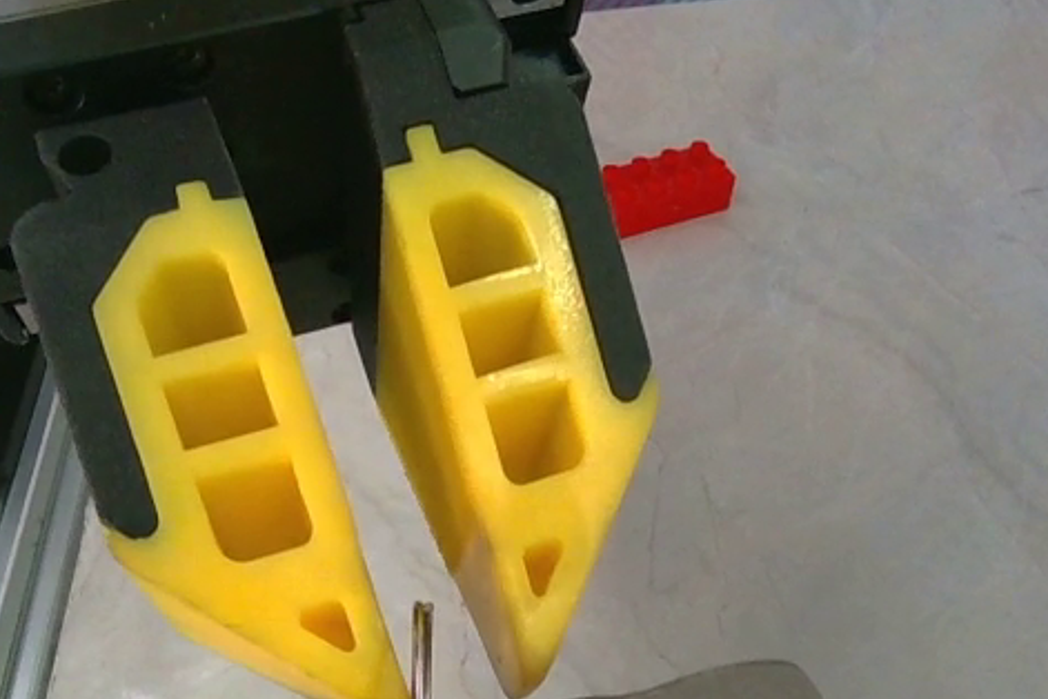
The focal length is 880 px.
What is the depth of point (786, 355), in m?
0.374
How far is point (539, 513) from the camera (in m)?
0.100
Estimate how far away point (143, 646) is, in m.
0.316
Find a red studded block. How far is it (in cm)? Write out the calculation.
Position in the image: (681, 183)
Edges: (661, 152), (681, 221)
Apparent span = √((681 − 661)² + (221 − 152)²) = 72 px
Physical span ≈ 3.5 cm
Depth = focal length × physical span / apparent span = 880 × 3.5 / 72 = 42.8 cm
